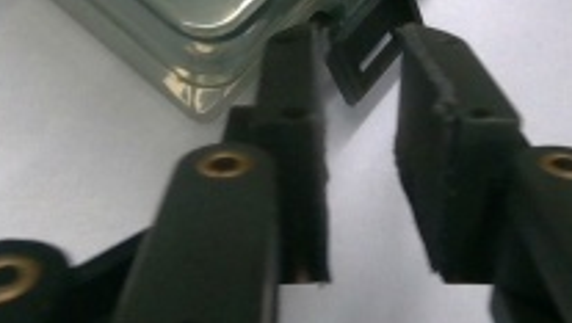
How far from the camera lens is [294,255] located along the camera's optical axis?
86mm

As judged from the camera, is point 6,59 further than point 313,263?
Yes

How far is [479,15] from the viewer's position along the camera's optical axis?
152mm

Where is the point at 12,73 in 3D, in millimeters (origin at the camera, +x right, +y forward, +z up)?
(-58, 130, 19)

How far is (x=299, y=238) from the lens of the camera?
86 millimetres

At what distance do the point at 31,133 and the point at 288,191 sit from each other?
0.070 metres

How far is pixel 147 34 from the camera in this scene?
132 mm

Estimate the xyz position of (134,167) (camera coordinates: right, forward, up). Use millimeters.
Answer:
(-32, 129, -1)

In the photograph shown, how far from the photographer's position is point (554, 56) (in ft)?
0.499

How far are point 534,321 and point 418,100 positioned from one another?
3.6 cm

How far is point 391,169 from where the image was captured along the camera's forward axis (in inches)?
5.39

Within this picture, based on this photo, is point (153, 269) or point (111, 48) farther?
point (111, 48)

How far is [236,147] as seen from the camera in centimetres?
8.2

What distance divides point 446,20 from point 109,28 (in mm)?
82

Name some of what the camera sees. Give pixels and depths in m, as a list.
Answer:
- black latch (366,48): 0.128 m

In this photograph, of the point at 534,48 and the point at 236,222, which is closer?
the point at 236,222

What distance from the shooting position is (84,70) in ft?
0.435
